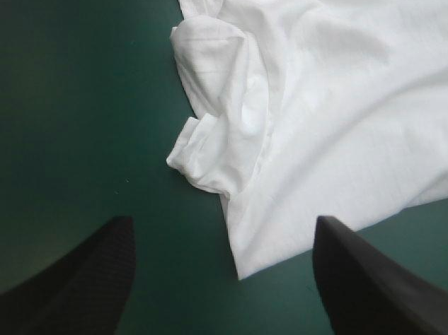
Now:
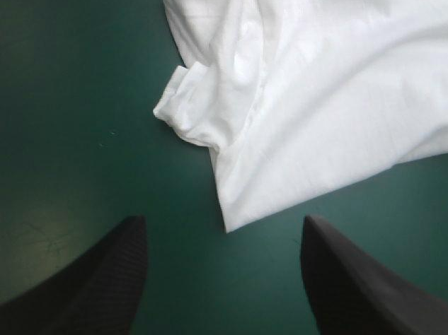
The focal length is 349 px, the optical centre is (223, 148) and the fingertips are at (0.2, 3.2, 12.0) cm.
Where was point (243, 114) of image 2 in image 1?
[252, 162]
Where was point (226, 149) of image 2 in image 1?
[237, 196]
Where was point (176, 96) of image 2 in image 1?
[188, 146]
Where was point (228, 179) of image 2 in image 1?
[239, 225]
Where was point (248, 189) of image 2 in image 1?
[259, 236]
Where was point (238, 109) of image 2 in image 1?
[247, 157]
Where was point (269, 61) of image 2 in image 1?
[274, 111]
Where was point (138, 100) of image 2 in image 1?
[150, 149]
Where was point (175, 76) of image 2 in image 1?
[187, 127]
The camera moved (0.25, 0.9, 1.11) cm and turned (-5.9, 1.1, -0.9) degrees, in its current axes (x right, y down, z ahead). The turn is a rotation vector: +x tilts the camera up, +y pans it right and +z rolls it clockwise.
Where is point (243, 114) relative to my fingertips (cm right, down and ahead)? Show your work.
Match in image 1: (252, 162)
Lens distortion: small
Without the rotation = (252, 162) rotated by (5.9, -1.1, 0.9) degrees = (245, 126)
Shift in y = 126 - 114 = 12 px
Pixels from centre = 126 - 148 = -22 px
Depth = (focal length · move down - pixels from centre · move ahead) / shift = (349 · 0.9 - (-22) · 1.11) / 12 = (314.1 - (-24.42)) / 12 = 338.52 / 12 = 28.2 cm
Right of the camera = (x - centre x) · depth / focal length = (243 - 223) · 28.2 / 349 = 1.6 cm
Down from the camera = (y - centre y) · depth / focal length = (114 - 148) · 28.2 / 349 = -2.7 cm
Offset = (right, down, depth) - fingertips = (1.6, -2.7, 28.2) - (0.2, 3.2, 12.0) = (1.4, -5.9, 16.2) cm
Is that point where the fingertips would close? no
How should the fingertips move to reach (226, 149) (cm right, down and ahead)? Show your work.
Match in image 1: (237, 196)
Lens distortion: small
Without the rotation = (237, 196) rotated by (5.9, -1.1, 0.9) degrees = (230, 160)
Shift in y = 160 - 149 = 11 px
Pixels from centre = 160 - 148 = 12 px
Depth = (focal length · move down - pixels from centre · move ahead) / shift = (349 · 0.9 - 12 · 1.11) / 11 = (314.1 - 13.32) / 11 = 300.78 / 11 = 27.3 cm
Right of the camera = (x - centre x) · depth / focal length = (226 - 223) · 27.3 / 349 = 0.2 cm
Down from the camera = (y - centre y) · depth / focal length = (149 - 148) · 27.3 / 349 = 0.1 cm
Offset = (right, down, depth) - fingertips = (0.2, 0.1, 27.3) - (0.2, 3.2, 12.0) = (0.0, -3.1, 15.3) cm
Is that point where the fingertips would close? no
